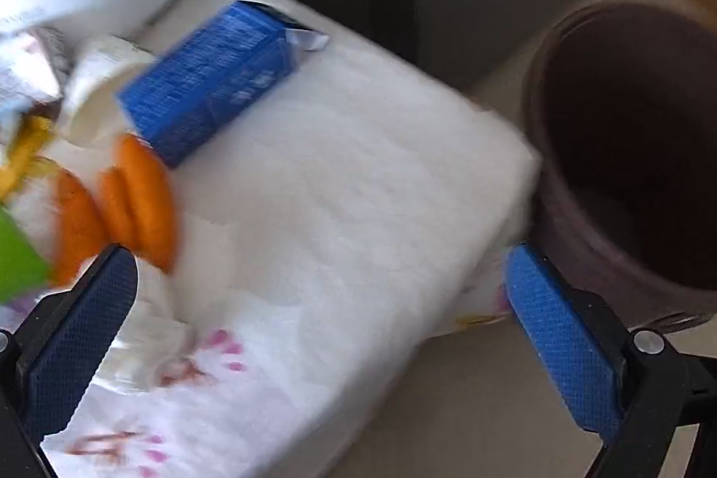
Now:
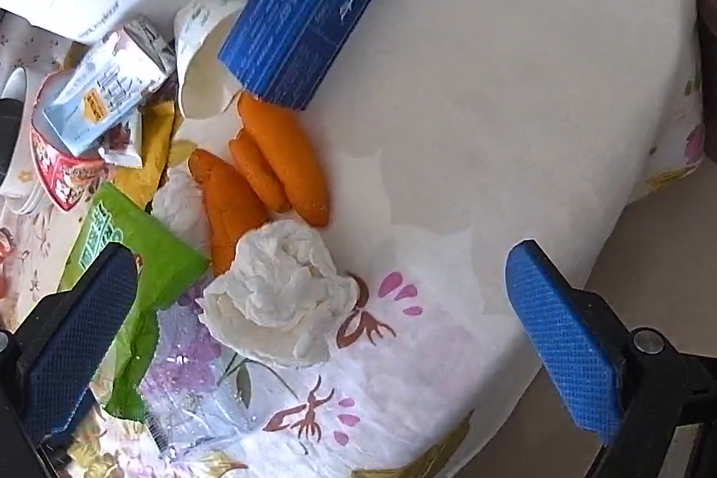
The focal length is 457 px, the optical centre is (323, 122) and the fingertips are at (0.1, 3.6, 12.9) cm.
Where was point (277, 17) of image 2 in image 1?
[181, 80]
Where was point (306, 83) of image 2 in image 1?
[183, 147]
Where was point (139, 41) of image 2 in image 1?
[47, 52]
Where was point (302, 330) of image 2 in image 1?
[130, 358]
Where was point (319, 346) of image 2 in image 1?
[142, 378]
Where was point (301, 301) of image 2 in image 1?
[134, 332]
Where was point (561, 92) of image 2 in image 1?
[404, 217]
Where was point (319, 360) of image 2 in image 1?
[141, 390]
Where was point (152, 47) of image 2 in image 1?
[54, 62]
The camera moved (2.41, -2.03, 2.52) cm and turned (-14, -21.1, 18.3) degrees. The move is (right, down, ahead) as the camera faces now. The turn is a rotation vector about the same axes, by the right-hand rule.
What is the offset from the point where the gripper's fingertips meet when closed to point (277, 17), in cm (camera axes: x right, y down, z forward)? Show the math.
In image 1: (181, 80)
Lens distortion: too large to triangulate
Estimated depth ≈ 23.7 cm
Right of the camera ≈ -2.5 cm
Down from the camera ≈ -5.6 cm
From the fingertips = (right, down, depth) - fingertips = (-2.5, -5.6, 23.7) - (0.1, 3.6, 12.9) = (-2.6, -9.2, 10.8) cm
Between the fingers? no
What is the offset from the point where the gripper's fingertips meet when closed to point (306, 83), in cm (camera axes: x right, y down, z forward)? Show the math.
In image 1: (183, 147)
Lens distortion: too large to triangulate
Estimated depth ≈ 24.9 cm
Right of the camera = (x - centre x) × depth / focal length = (306 - 323) × 24.9 / 457 = -0.9 cm
Down from the camera = (y - centre y) × depth / focal length = (83 - 122) × 24.9 / 457 = -2.1 cm
From the fingertips = (right, down, depth) - fingertips = (-0.9, -2.1, 24.9) - (0.1, 3.6, 12.9) = (-1.0, -5.7, 12.0) cm
Between the fingers? no
